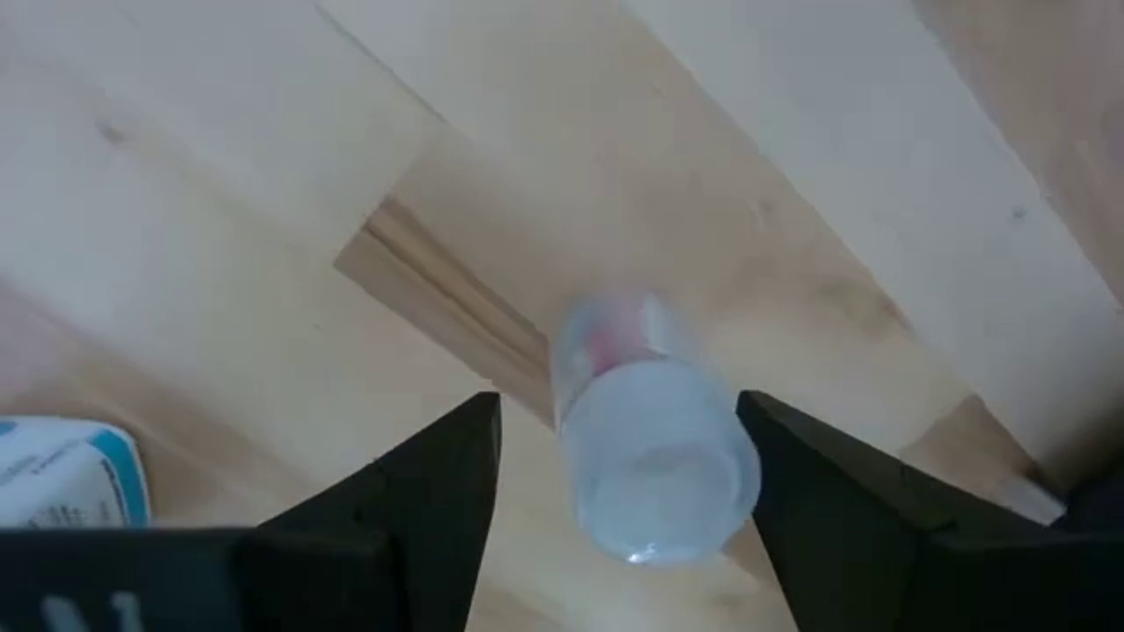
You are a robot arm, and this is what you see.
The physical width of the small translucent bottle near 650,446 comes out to 28 mm.
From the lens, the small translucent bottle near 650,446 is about 80 mm away.
